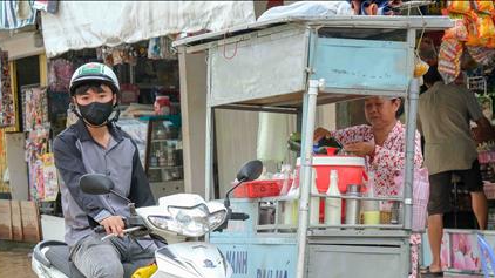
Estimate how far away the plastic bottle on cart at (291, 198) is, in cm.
1204.7
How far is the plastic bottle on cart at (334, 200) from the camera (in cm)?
1183.9
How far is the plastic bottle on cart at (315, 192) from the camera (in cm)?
1179.7
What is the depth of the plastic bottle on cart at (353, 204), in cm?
1194.3
